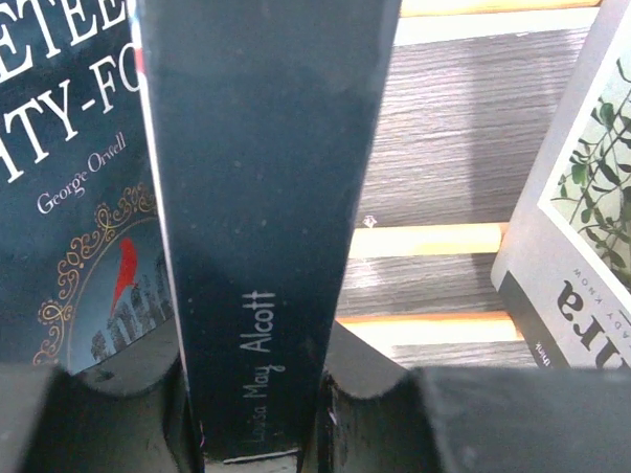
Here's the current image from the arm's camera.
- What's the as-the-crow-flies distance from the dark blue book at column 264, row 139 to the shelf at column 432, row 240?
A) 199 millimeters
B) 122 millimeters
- A
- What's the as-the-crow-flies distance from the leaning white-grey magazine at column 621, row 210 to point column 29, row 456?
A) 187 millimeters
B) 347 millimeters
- A
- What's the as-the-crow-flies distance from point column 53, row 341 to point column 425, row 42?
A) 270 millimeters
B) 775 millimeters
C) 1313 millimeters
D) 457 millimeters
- A
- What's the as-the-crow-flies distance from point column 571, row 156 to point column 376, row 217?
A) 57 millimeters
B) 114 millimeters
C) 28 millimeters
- B
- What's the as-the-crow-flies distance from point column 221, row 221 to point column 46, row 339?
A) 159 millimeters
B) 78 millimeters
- B
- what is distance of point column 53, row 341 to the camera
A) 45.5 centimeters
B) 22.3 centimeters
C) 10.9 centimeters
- C
